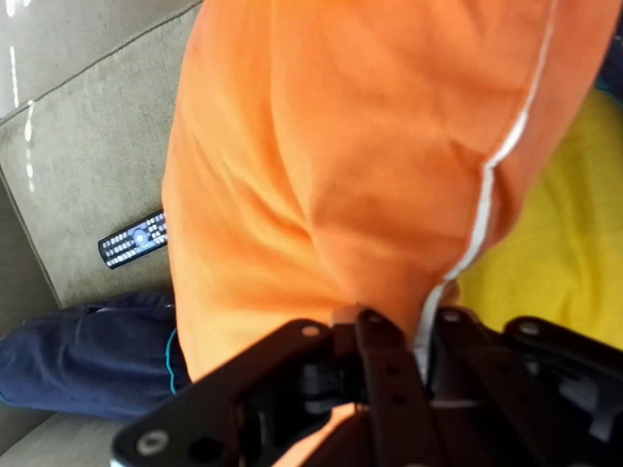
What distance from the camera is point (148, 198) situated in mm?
695

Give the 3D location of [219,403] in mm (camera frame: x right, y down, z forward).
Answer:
(-18, 33, 93)

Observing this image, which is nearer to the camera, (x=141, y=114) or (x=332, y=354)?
(x=332, y=354)

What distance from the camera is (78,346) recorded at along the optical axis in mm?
651

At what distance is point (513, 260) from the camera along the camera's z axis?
1.149ft

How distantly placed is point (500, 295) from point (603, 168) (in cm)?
11.2

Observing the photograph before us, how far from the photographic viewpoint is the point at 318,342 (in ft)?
0.376

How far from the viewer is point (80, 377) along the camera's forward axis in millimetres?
636

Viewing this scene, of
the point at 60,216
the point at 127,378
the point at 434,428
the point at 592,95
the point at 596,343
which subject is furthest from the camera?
the point at 60,216

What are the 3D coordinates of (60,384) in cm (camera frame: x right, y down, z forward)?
(-34.8, 21.0, 65.4)

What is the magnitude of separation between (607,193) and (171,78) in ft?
1.722

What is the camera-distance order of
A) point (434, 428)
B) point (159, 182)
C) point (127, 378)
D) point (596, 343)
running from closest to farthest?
point (434, 428)
point (596, 343)
point (127, 378)
point (159, 182)

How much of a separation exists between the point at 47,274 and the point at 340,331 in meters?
0.887

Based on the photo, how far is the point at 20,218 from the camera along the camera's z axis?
857mm

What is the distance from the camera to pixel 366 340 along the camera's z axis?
116 mm

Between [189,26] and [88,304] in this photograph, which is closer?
[189,26]

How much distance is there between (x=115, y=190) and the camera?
720 millimetres

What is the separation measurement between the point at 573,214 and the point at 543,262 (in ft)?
0.127

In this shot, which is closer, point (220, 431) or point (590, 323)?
point (220, 431)

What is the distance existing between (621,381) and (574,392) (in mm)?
11

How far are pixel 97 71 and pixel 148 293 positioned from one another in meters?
0.330

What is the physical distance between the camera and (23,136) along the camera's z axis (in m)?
0.789

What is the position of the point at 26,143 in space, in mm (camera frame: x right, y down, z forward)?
(-476, -151, 789)
